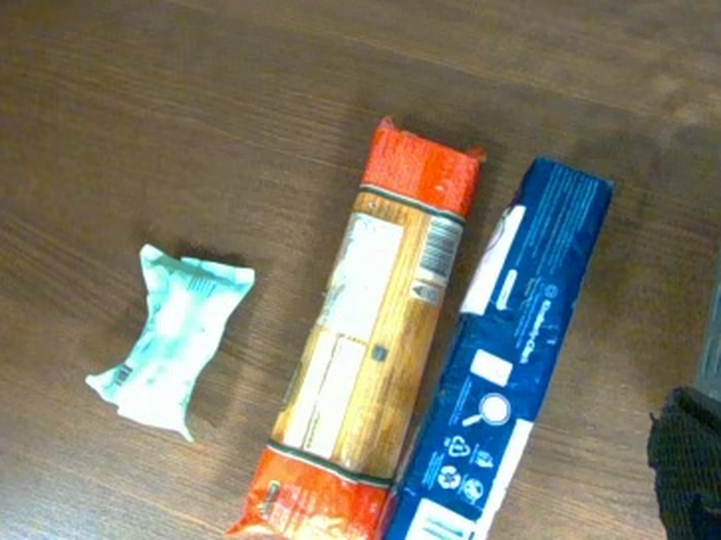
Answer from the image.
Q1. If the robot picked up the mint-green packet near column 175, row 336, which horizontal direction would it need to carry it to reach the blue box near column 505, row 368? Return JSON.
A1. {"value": "right"}

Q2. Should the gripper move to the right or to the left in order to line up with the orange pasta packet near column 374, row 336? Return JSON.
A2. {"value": "right"}

